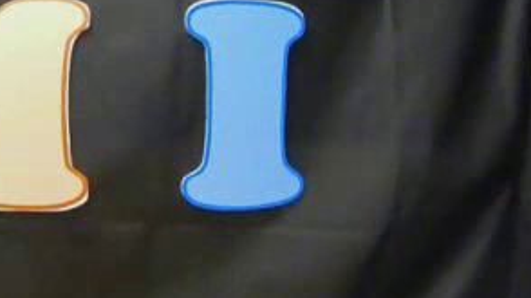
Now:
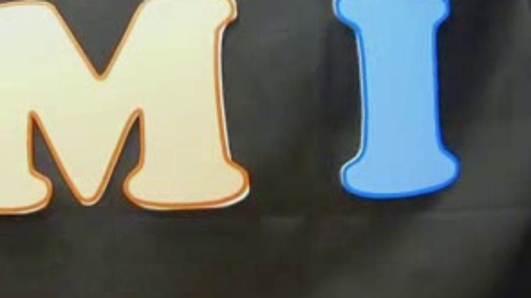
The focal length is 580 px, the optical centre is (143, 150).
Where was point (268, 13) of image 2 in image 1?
[121, 24]
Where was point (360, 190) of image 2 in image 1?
[200, 202]
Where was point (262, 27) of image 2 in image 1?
[114, 38]
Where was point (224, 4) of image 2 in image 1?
[79, 13]
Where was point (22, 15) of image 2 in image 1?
out of view
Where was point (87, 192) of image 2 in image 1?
out of view
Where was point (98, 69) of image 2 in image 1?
out of view
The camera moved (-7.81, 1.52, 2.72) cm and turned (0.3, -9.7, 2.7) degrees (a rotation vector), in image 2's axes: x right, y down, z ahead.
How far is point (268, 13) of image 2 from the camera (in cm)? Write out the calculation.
In image 1: (121, 24)
Lens distortion: too large to triangulate
Estimated depth ~ 75.6 cm
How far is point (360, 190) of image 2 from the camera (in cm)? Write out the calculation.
In image 1: (200, 202)
Lens distortion: too large to triangulate
Estimated depth ~ 73.3 cm
